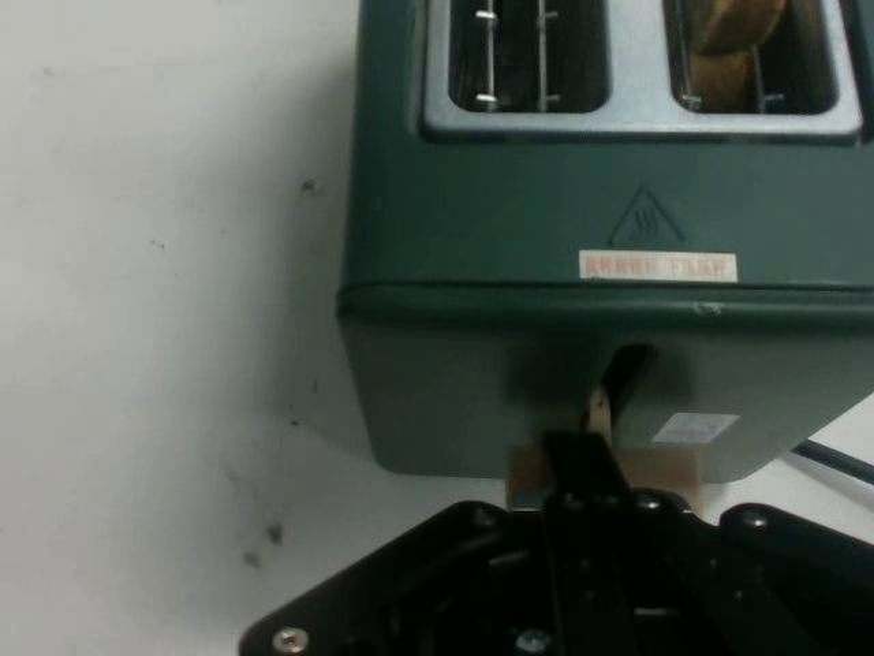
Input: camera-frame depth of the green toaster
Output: Roughly 17.0 cm.
